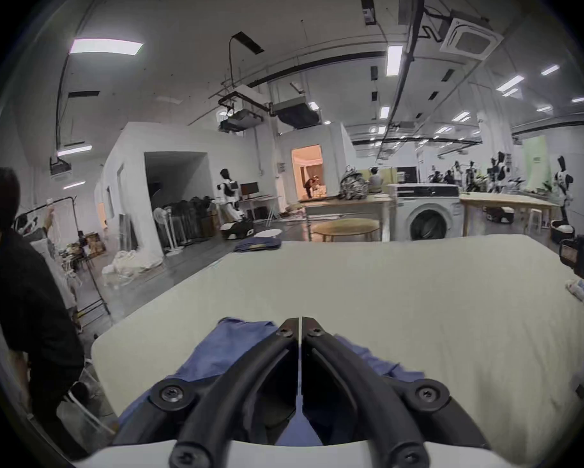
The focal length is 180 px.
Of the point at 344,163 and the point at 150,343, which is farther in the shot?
the point at 344,163

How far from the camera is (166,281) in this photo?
2205mm

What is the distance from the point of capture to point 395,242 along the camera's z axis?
2.876ft

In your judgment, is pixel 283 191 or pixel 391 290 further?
pixel 283 191

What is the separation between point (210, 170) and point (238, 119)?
72.60 inches

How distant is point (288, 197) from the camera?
22.250ft

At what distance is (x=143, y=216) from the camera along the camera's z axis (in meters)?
2.838

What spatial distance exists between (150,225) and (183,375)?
3.830 m

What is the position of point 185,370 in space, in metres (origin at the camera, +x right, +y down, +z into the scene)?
(-0.227, 0.285, 0.270)

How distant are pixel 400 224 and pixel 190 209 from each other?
15.350ft

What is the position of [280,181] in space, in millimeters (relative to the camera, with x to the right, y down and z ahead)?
(-426, -1861, 6328)

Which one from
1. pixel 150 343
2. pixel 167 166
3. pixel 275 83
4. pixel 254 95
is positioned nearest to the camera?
pixel 150 343

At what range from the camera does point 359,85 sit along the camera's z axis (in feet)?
18.368

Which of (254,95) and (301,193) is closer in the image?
(254,95)

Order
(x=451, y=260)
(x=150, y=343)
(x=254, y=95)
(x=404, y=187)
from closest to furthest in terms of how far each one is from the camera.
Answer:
(x=150, y=343), (x=451, y=260), (x=404, y=187), (x=254, y=95)

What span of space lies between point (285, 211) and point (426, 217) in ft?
16.962

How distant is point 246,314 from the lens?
18.97 inches

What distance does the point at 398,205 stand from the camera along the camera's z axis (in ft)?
4.178

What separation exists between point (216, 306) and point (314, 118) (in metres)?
6.329

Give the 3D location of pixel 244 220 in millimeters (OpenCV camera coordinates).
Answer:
(-1008, -293, 3767)

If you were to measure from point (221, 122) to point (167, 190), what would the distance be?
292.6cm

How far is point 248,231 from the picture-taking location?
147.64 inches

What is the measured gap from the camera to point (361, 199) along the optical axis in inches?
60.52
